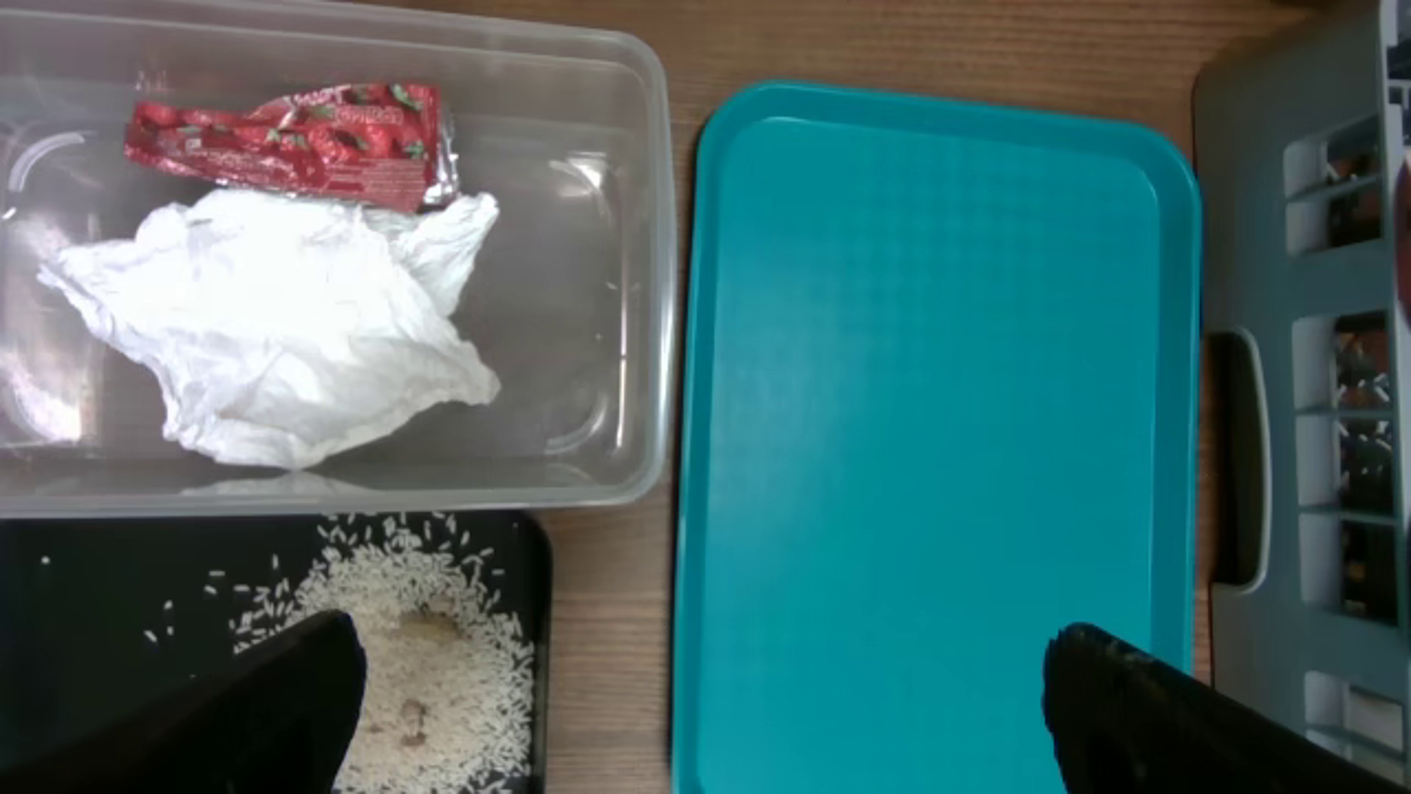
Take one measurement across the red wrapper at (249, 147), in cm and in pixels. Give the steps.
True size ≈ 13.2 cm
Edge pixels: (124, 147), (446, 147)
Apparent size = 446 − 124 = 322 px
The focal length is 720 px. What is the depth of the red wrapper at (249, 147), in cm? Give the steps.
Depth = focal length × true size / apparent size = 720 × 13.2 / 322 = 29.5 cm
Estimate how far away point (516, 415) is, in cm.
37.0
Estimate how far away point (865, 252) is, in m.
0.404
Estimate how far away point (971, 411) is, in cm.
41.1
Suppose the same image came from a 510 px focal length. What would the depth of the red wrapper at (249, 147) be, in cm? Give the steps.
Depth = focal length × true size / apparent size = 510 × 13.2 / 322 = 20.9 cm
